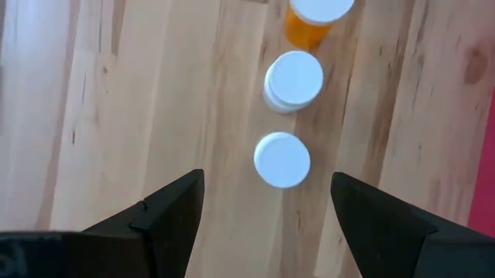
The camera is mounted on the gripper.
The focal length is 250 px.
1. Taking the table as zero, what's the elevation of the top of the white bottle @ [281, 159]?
7.1 centimetres
